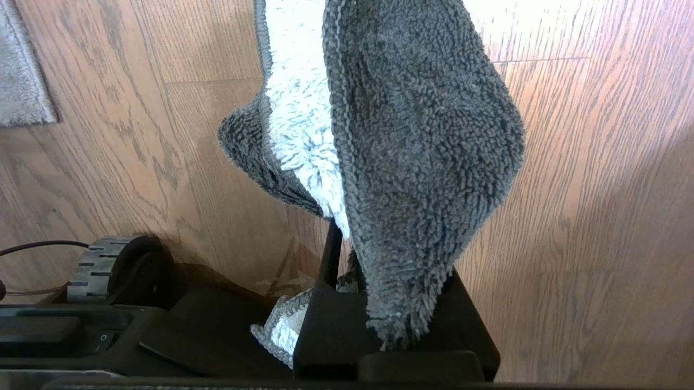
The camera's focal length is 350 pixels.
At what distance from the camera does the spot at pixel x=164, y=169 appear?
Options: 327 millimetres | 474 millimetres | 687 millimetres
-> 474 millimetres
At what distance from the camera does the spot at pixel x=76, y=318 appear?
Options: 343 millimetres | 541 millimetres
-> 343 millimetres
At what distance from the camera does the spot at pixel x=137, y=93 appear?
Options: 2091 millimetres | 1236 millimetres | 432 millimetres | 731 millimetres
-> 432 millimetres
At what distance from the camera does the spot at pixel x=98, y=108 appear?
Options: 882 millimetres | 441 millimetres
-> 441 millimetres
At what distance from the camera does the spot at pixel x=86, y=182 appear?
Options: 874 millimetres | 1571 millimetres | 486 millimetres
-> 486 millimetres
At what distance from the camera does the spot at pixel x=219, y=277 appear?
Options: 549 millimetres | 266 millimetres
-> 549 millimetres
